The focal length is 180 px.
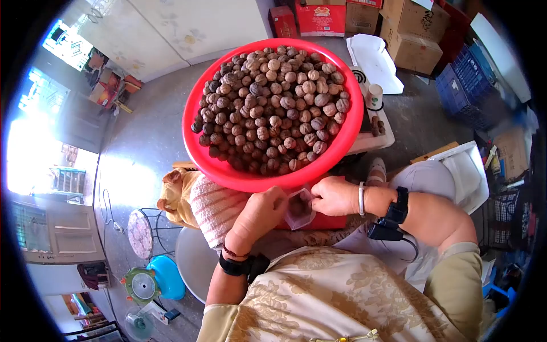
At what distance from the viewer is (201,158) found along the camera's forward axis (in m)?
0.447

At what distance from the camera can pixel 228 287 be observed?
0.947 feet

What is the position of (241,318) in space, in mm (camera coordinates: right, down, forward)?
(-54, 215, 192)

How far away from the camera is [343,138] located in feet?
1.293

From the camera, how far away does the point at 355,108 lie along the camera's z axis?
1.289ft

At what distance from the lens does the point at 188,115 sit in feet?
1.586

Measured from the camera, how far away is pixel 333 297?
0.207 m

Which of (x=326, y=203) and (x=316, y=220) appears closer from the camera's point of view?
(x=326, y=203)

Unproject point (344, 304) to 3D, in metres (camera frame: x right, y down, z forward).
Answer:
(0.097, 0.187, 0.188)

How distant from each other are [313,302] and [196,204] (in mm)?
350

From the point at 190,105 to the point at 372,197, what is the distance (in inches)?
22.19

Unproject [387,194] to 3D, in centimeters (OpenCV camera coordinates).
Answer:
(18.1, 3.4, 24.8)

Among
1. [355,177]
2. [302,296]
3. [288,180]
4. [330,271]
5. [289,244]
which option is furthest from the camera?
[355,177]

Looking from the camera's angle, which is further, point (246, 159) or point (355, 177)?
point (355, 177)

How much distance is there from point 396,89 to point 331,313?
113.6 centimetres

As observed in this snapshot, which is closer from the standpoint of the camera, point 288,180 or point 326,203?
point 326,203

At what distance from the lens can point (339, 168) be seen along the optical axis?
0.777m

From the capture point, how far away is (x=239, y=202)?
1.403 feet

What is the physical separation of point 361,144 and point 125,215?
1913 millimetres

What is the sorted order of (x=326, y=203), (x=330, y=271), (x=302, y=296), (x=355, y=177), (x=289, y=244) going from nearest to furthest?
(x=302, y=296) → (x=330, y=271) → (x=326, y=203) → (x=289, y=244) → (x=355, y=177)

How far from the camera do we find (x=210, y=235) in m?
0.408

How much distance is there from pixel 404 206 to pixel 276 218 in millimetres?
242

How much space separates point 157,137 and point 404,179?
150.2 cm
